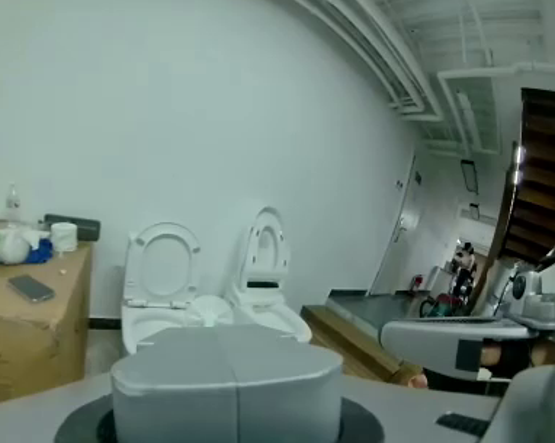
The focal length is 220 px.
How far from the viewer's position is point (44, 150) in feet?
2.194

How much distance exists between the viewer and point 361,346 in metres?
1.678

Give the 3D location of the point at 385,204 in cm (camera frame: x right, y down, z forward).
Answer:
(126.4, -21.7, 258.0)

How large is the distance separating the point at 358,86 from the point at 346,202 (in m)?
1.082

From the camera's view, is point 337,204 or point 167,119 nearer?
point 167,119

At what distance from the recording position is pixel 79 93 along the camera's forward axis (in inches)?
28.80

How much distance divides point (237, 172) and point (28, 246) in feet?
3.804

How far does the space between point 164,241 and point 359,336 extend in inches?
72.41

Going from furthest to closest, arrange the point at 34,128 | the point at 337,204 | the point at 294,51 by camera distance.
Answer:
the point at 337,204, the point at 294,51, the point at 34,128

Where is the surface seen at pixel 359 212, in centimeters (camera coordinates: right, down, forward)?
(83.4, -9.6, 227.8)

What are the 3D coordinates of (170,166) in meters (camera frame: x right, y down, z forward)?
(-0.569, -0.320, 1.102)

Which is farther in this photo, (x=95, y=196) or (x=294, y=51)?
(x=294, y=51)

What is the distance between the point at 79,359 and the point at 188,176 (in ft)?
3.485

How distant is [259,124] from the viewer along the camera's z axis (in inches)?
55.04

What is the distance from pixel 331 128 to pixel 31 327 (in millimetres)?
2082

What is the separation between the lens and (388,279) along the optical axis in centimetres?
319.7

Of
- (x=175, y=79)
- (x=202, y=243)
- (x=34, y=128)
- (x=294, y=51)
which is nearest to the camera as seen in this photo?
(x=34, y=128)

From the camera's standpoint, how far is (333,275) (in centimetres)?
224.5

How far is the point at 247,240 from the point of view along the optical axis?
1.331 m

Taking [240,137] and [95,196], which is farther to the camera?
[240,137]

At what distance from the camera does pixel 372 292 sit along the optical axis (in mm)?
2967

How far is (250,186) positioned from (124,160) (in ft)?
2.578

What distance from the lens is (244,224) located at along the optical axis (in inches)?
58.08
